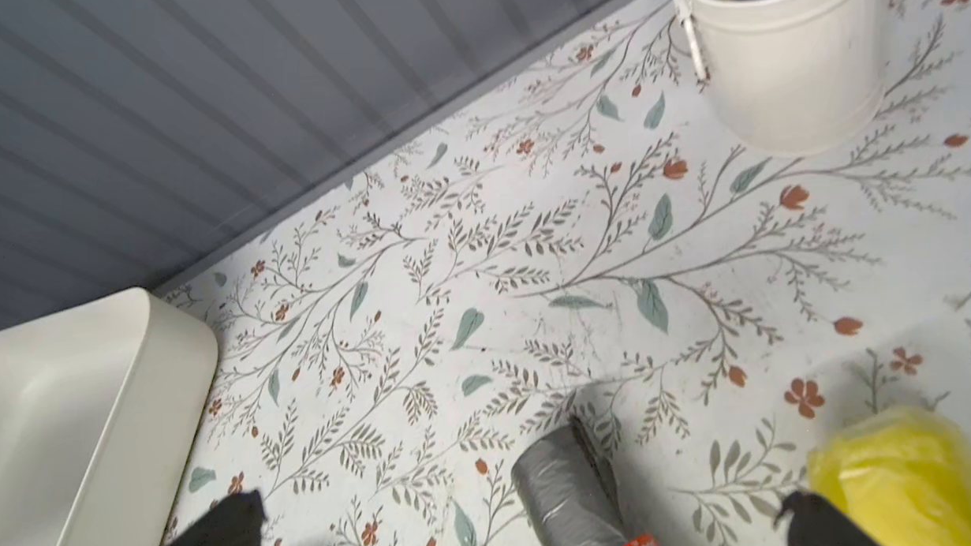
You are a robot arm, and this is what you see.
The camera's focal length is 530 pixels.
Is the pixel column number of the yellow roll at 896,472 lower than that of the image's centre column?
Answer: No
Where should a highlight box go to cover the yellow roll at 896,472, right or left?
Answer: Right
